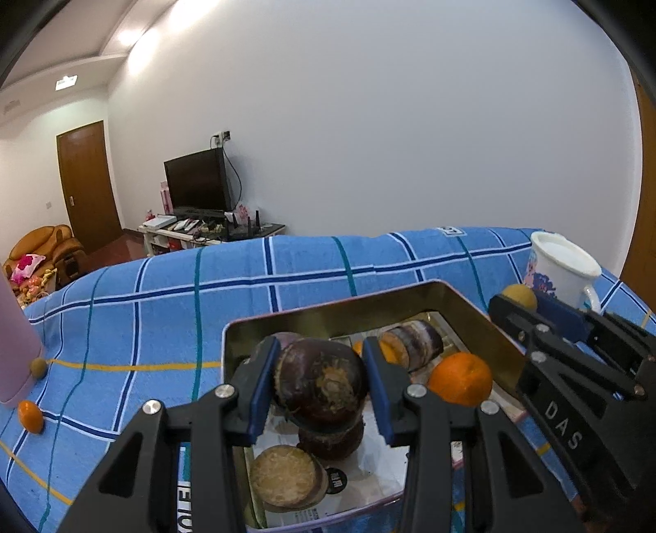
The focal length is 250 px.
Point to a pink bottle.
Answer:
(14, 349)

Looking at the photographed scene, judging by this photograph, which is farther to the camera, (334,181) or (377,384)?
(334,181)

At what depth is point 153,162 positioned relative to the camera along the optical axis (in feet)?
6.544

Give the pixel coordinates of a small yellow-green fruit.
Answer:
(39, 365)

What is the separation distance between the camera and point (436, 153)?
0.926 m

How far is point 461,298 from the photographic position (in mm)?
197

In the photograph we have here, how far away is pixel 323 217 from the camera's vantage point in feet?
4.526

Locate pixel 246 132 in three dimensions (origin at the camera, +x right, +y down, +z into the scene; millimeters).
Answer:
(-474, -938, 1343)

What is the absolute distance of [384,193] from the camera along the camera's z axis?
3.753 feet

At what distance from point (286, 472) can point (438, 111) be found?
1.219 m

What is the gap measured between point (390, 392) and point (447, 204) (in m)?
1.154

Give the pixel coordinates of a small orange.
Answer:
[30,415]

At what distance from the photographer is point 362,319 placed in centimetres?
22.2

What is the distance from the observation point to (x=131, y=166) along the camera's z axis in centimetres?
230.2

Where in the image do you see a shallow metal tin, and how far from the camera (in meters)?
(471, 311), 0.186 meters

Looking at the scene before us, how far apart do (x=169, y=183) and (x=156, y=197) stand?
73.2 cm

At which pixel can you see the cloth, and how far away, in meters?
[163,311], 0.222 meters

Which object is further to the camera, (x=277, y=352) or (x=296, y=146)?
(x=296, y=146)

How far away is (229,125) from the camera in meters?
1.374

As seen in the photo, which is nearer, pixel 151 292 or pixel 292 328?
pixel 292 328

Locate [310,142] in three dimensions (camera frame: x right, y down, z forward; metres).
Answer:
(-0.055, -0.736, 1.195)

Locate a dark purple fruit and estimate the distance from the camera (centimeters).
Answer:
(320, 381), 8.9 centimeters
